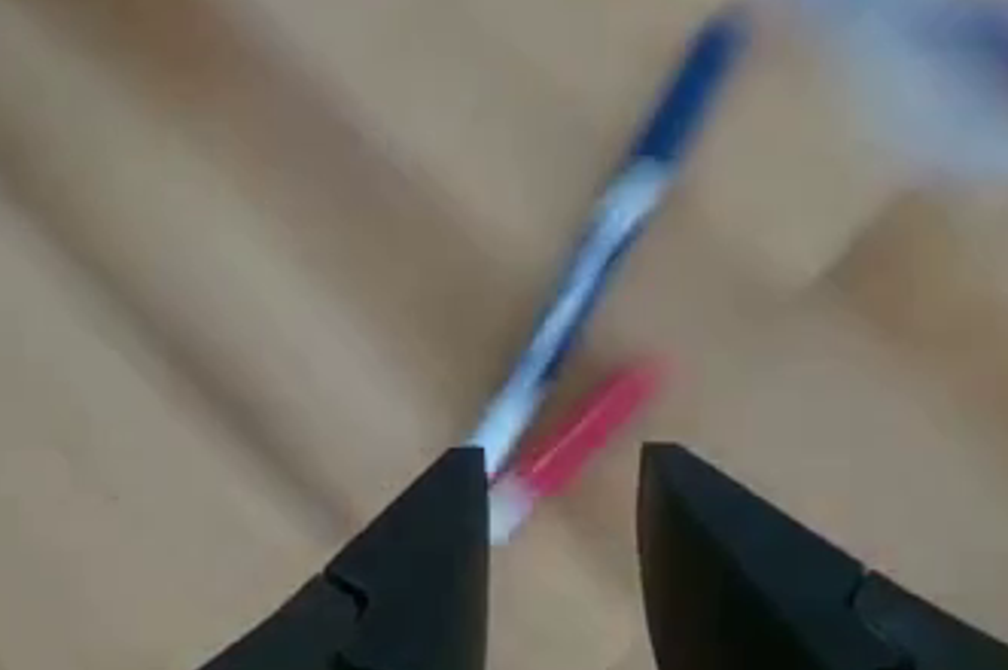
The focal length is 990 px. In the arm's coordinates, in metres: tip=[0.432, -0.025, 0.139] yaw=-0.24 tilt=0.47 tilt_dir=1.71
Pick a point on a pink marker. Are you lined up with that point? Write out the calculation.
Pink marker: pixel (574, 437)
Going straight down, the gripper lands at: (622, 430)
Error right in the image ≈ -0.011 m
Error up in the image ≈ -0.002 m
Image right, in the arm's axes = (cos(yaw), sin(yaw)) = (cos(-0.24), sin(-0.24)) = (0.971, -0.238)
Image up, in the arm's axes = (-sin(yaw), cos(yaw)) = (0.238, 0.971)
Move = error right × image right + error up × image up = -0.011 × (0.971, -0.238) + (-0.002) × (0.238, 0.971) = (-0.011, 0.001) m
Target = tip + move = (0.432, -0.025) + (-0.011, 0.001) = (0.421, -0.024) m
Distance to move = √((-0.011)² + 0.001²) = 0.011 m
Lined up (within 0.02 m)? 0.011 < 0.02, so yes
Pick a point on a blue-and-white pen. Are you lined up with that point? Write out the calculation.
Blue-and-white pen: pixel (604, 254)
Going straight down, the gripper lands at: (622, 430)
Error right in the image ≈ -0.003 m
Error up in the image ≈ 0.043 m
Image right, in the arm's axes = (cos(yaw), sin(yaw)) = (cos(-0.24), sin(-0.24)) = (0.971, -0.238)
Image up, in the arm's axes = (-sin(yaw), cos(yaw)) = (0.238, 0.971)
Move = error right × image right + error up × image up = -0.003 × (0.971, -0.238) + 0.043 × (0.238, 0.971) = (0.007, 0.042) m
Target = tip + move = (0.432, -0.025) + (0.007, 0.042) = (0.439, 0.017) m
Distance to move = √(0.007² + 0.042²) = 0.043 m
Lined up (within 0.02 m)? 0.043 ≥ 0.02, so no
